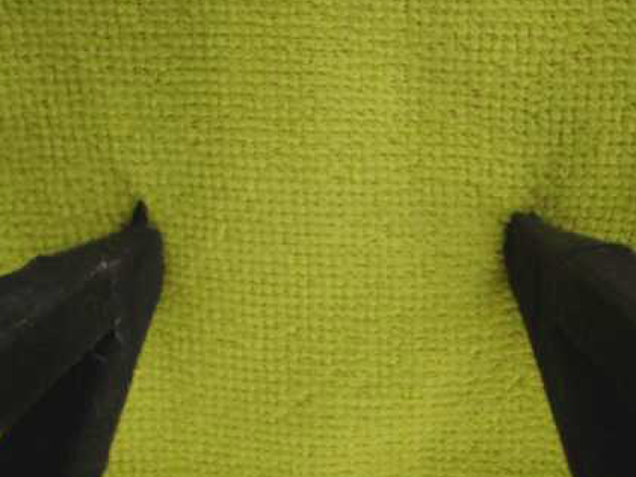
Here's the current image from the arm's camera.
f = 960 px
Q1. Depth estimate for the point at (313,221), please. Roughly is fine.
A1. Approximately 15cm

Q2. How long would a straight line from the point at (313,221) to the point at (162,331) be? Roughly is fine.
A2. Approximately 3cm

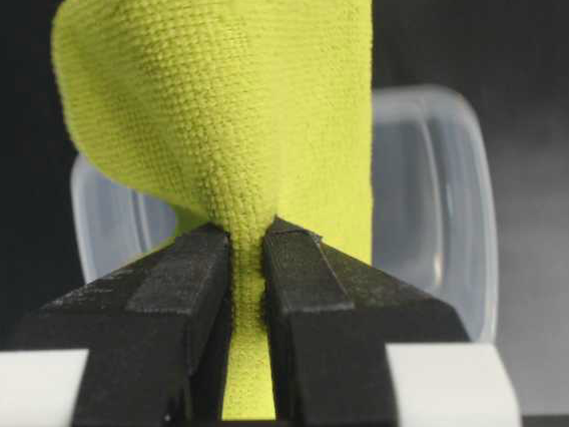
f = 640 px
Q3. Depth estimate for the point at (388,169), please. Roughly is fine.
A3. Approximately 37cm

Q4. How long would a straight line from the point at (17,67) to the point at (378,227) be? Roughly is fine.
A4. Approximately 23cm

